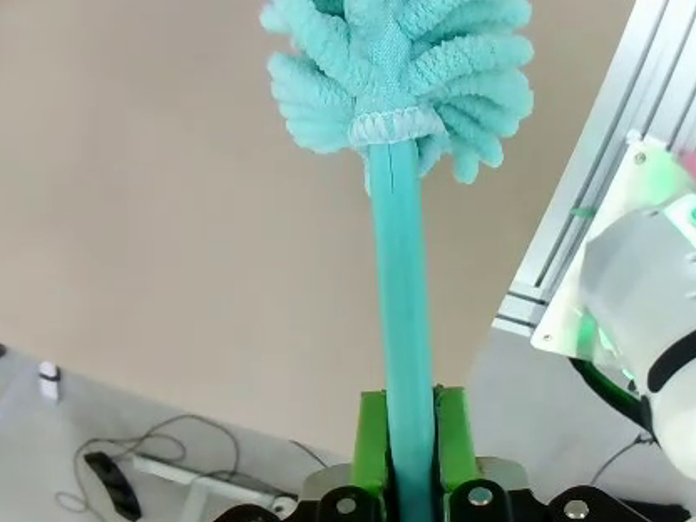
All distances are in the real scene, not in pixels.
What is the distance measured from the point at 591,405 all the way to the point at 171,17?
5.088ft

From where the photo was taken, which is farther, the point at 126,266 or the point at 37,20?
the point at 126,266

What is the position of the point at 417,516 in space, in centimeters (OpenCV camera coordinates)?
(1.4, 5.5, 12.2)

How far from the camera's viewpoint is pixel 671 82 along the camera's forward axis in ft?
1.538

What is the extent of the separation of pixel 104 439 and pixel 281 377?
1675 millimetres

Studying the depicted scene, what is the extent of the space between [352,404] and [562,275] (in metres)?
0.244

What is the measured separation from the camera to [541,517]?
0.099m

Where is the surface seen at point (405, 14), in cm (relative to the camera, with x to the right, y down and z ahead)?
(1.0, -4.5, 10.5)

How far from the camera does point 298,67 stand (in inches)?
4.39

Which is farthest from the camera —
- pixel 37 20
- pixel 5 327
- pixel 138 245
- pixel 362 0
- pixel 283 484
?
pixel 283 484

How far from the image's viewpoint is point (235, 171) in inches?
15.94

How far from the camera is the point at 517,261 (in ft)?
1.373

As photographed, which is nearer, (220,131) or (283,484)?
(220,131)

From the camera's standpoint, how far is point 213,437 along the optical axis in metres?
1.805

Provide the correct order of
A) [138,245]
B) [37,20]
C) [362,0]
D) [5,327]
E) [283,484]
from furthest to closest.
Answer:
[283,484]
[5,327]
[138,245]
[37,20]
[362,0]

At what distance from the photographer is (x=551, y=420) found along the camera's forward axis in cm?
161.0

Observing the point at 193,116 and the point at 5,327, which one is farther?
the point at 5,327

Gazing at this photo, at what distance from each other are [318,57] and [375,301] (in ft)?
1.136

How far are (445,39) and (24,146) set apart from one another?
0.401m

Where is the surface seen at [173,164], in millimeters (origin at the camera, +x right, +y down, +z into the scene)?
(-121, -66, 406)

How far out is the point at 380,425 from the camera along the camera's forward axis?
129mm

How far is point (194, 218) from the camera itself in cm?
42.5

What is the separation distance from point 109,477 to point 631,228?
1.969 m
